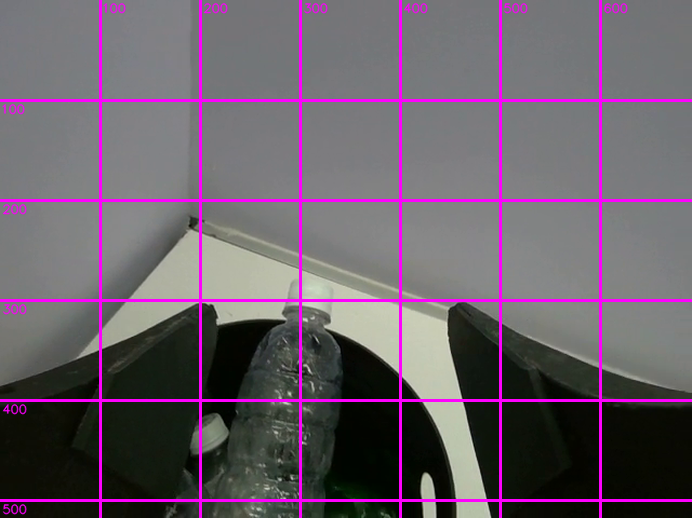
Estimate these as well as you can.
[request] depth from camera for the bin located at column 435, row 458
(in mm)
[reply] 259
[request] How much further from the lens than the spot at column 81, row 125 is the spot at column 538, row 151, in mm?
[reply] 126
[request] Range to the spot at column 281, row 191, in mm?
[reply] 664
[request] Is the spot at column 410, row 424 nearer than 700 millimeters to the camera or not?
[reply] Yes
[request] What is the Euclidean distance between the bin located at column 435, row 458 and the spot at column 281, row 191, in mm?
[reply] 495
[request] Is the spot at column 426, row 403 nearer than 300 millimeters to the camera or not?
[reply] No
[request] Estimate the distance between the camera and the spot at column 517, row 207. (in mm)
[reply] 588
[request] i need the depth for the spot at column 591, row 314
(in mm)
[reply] 676
